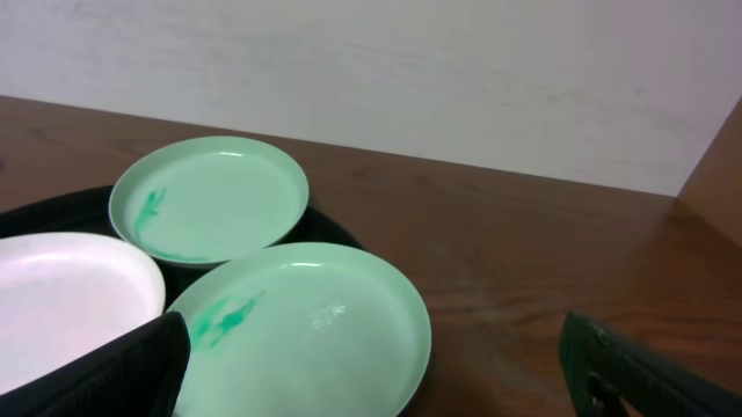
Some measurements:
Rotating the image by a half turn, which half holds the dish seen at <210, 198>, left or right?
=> right
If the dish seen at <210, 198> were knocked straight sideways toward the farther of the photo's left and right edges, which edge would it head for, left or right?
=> right
